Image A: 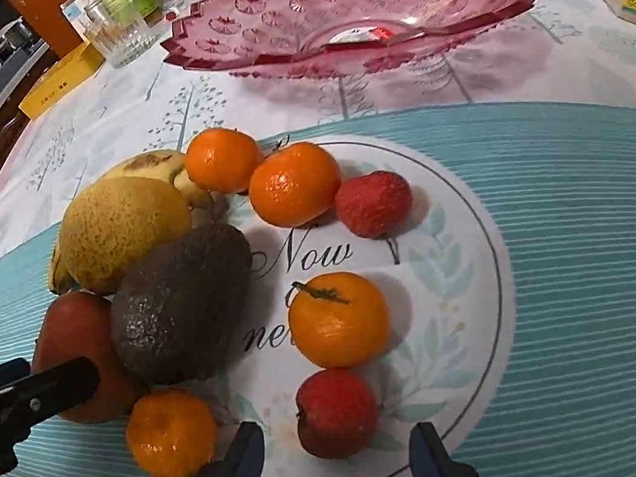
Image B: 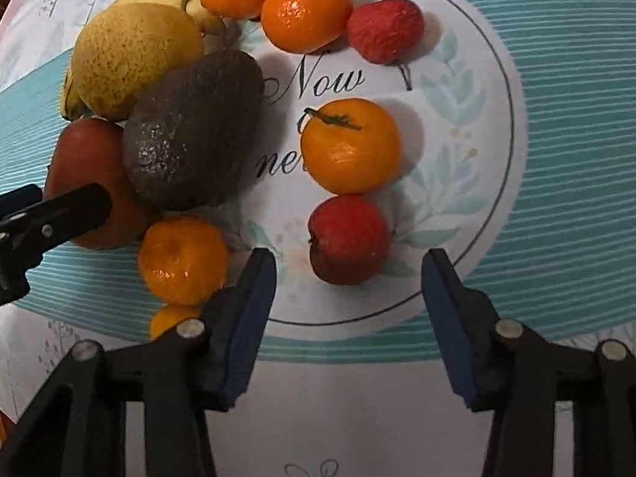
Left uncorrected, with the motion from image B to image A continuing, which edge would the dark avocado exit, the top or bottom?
bottom
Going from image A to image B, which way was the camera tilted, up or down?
down
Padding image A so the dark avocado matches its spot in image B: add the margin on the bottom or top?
bottom
